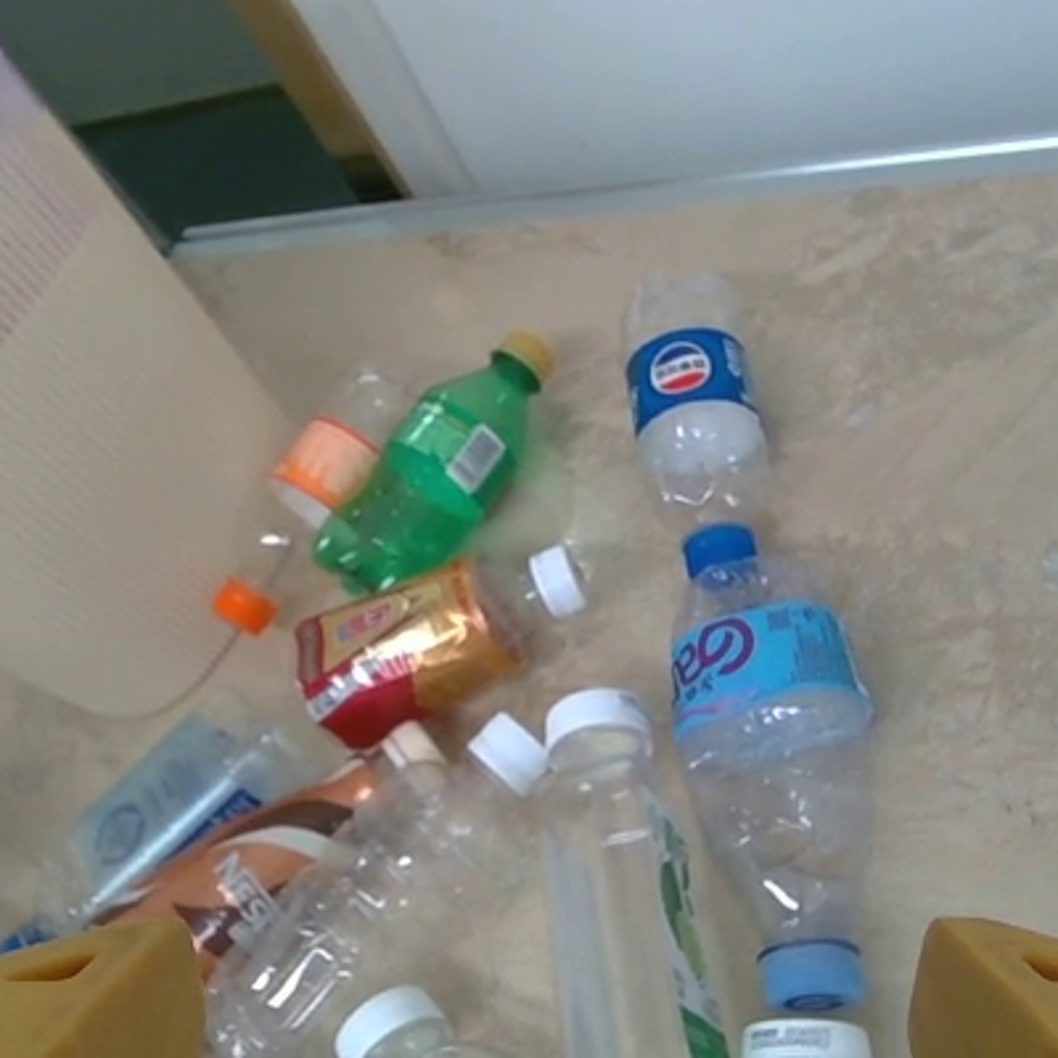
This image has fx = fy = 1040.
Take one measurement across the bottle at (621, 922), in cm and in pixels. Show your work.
Physical span ≈ 5.1 cm
Opposite edges: (550, 929), (698, 915)
Span in pixels = √((698 − 550)² + (929 − 915)²) = 149 px
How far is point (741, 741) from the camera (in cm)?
37.1
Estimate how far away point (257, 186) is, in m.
2.757
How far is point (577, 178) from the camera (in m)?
0.769
